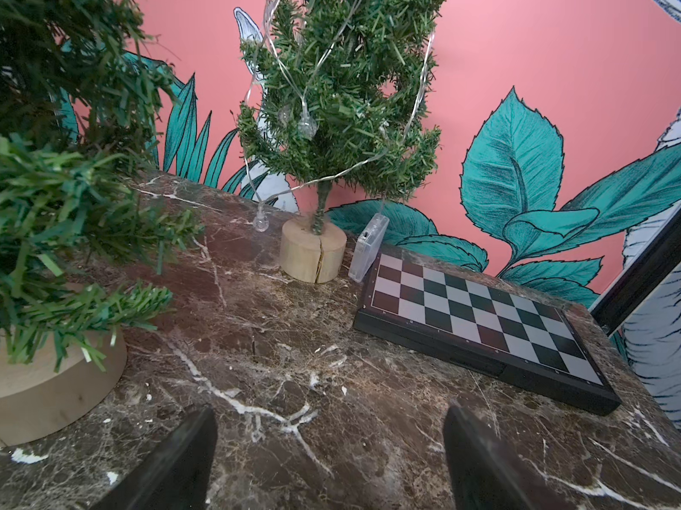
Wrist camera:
| jaw tips to the checkered board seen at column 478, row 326 forward along the approach axis | 0.21 metres |
| the wooden disc seen at column 310, row 253 distance from fingertips | 0.29 metres |
| axial distance tip to the tree seen at column 370, row 41 | 0.24 metres |
| Wrist image vertical direction from the gripper's centerline for the tree seen at column 370, row 41 | Up |
| required lateral move for the checkered board | Right |
